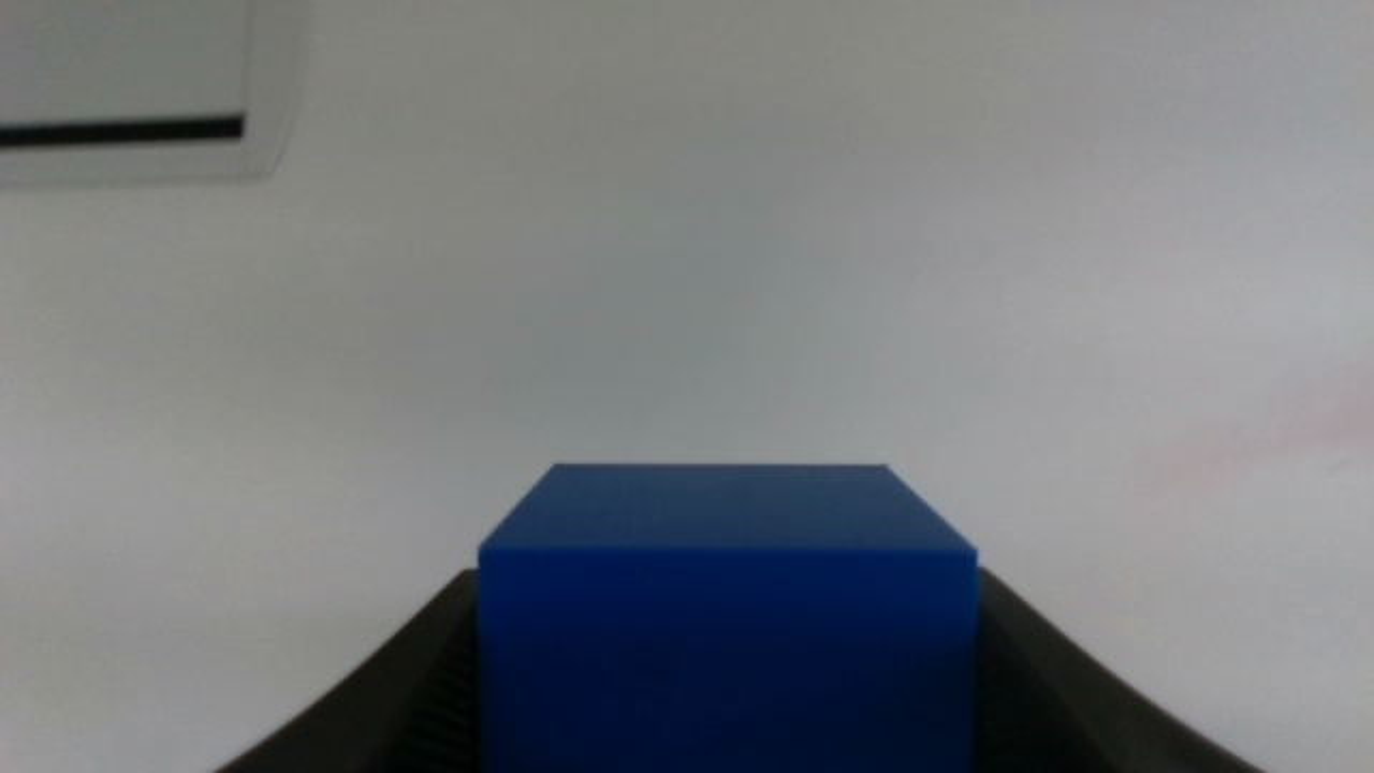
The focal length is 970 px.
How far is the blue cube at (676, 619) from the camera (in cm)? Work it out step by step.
Physical size ≈ 5.5 cm
Opposite edges: (479, 619), (975, 619)
Size in pixels = 975 − 479 = 496 px
Depth = focal length × physical size ÷ size in pixels = 970 × 5.5 ÷ 496 = 10.8 cm
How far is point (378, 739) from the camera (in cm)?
8.1
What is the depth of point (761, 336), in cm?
34.9
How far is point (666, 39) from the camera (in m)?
0.362
